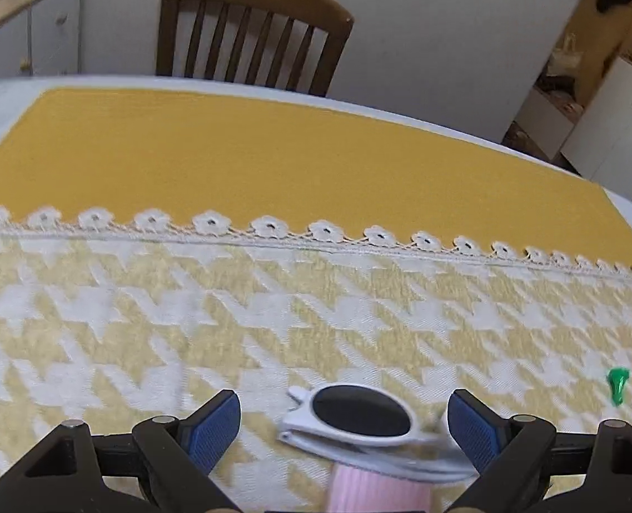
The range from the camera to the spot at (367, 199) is 29.3 centimetres.
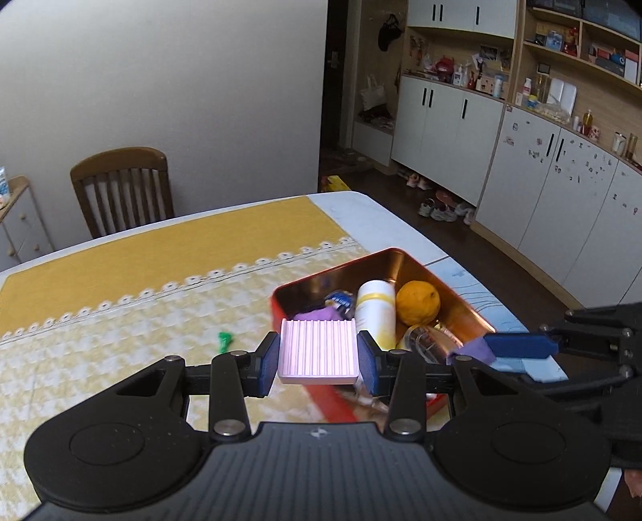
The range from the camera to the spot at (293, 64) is 102.8 centimetres.
